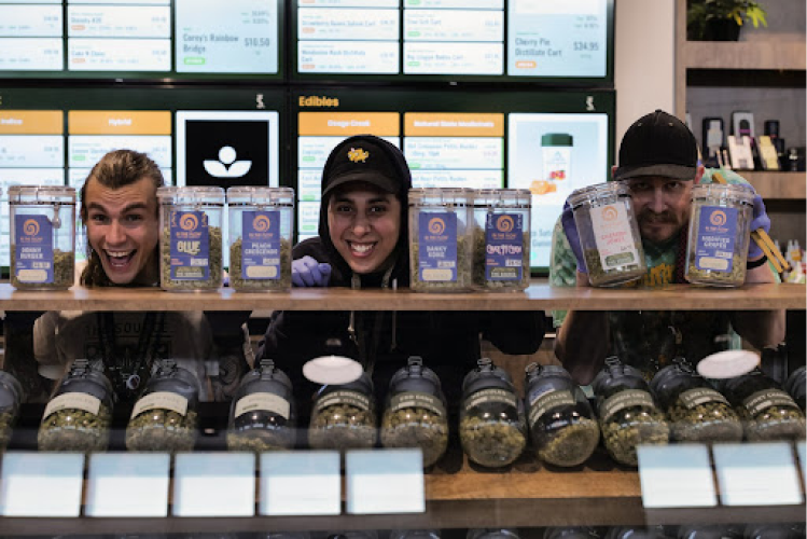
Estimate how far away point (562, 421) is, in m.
1.255
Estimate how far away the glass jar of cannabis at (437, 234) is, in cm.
131.9
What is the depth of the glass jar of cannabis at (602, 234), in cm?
136.6
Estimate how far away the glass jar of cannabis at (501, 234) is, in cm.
132.9
